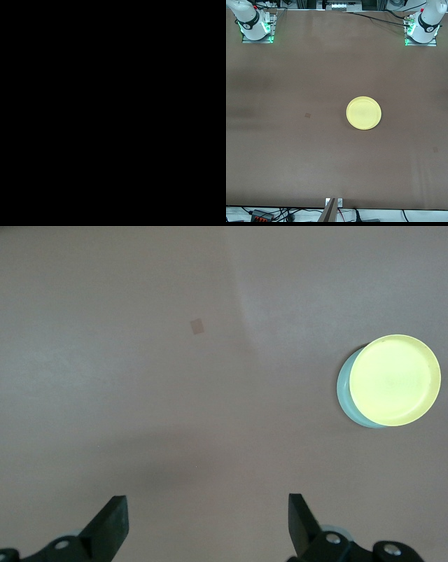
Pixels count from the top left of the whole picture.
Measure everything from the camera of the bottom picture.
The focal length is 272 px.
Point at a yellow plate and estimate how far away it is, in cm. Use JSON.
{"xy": [393, 381], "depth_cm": 55.6}
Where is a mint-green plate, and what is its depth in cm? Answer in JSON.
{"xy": [343, 391], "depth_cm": 56.6}
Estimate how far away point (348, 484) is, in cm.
60.1
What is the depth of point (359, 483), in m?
0.60
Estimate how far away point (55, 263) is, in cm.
56.1
